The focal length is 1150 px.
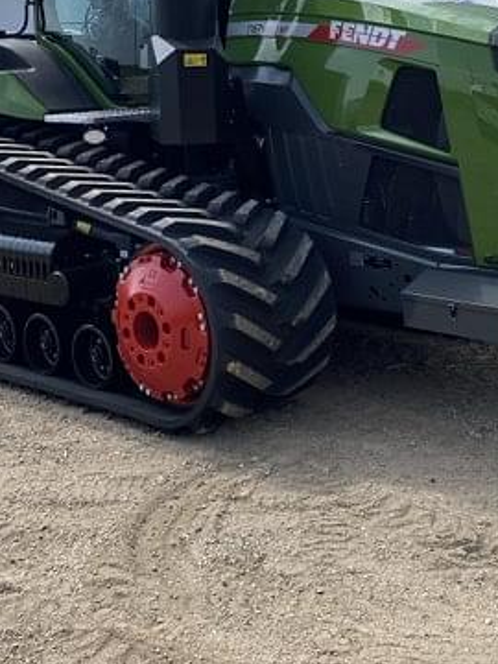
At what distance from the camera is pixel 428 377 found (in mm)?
5783

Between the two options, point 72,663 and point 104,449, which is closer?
point 72,663

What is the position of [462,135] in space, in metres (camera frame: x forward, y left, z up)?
(4.71, -0.89, 0.81)

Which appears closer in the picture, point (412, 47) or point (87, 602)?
point (87, 602)

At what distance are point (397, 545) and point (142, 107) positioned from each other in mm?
2667

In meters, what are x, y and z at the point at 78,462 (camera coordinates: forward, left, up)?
(4.76, 0.68, -0.52)

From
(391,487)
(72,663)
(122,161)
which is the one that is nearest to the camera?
(72,663)

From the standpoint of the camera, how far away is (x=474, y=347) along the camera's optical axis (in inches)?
248

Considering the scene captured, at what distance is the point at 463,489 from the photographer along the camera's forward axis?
4.37 metres

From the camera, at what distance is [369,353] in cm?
620

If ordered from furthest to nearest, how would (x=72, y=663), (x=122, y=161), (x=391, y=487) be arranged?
(x=122, y=161) > (x=391, y=487) > (x=72, y=663)

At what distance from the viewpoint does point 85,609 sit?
11.7 ft

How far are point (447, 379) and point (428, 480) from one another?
1363mm

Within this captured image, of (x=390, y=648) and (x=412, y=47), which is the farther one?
(x=412, y=47)

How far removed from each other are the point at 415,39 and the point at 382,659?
2636 millimetres

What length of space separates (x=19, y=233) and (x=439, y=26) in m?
2.35

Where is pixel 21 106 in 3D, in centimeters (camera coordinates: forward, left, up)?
(583, 116, 115)

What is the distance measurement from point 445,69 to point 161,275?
4.86 ft

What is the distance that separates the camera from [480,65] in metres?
4.59

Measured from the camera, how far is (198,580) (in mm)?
3740

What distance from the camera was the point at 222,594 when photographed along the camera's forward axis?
3.65 metres

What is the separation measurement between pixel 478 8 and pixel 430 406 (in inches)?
71.9

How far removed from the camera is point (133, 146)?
5.79 metres
